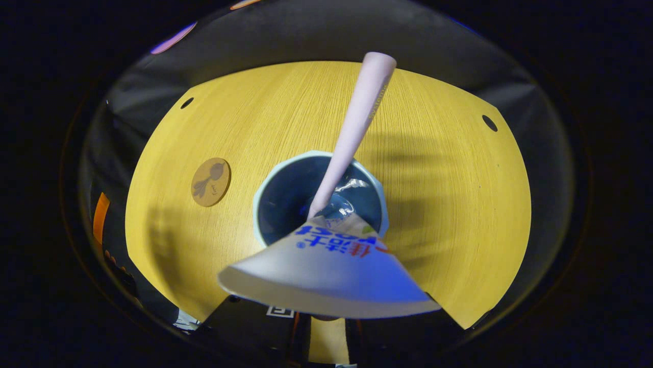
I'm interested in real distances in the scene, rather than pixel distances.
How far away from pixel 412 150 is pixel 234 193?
0.251 m

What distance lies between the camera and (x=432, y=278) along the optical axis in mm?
147

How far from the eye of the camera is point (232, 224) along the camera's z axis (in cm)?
18.2

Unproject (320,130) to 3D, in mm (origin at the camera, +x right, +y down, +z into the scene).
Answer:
(-9, -91, 214)

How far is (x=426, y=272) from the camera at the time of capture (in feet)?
0.498

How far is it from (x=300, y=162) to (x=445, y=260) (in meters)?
0.219

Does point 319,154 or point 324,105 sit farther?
point 324,105

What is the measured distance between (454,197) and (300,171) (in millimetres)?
208

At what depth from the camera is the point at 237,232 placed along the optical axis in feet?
0.588

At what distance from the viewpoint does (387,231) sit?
0.172 meters

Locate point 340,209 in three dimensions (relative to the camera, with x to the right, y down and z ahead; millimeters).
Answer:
(14, 24, 165)

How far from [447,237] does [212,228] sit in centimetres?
31.7

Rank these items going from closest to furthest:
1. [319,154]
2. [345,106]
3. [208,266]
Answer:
[319,154] → [208,266] → [345,106]

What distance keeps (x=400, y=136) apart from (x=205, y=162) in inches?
11.88

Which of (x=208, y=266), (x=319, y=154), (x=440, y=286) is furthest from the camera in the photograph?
(x=208, y=266)

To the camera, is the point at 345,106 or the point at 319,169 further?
the point at 345,106

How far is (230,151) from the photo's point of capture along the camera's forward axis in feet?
0.694

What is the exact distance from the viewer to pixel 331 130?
0.214 m

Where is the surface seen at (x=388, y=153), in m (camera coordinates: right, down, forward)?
(0.081, -0.051, 0.199)

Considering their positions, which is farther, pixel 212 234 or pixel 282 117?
pixel 282 117

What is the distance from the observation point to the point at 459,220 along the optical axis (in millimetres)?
166

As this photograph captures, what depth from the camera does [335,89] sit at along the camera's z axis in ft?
0.781

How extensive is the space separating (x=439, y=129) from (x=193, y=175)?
1.367ft
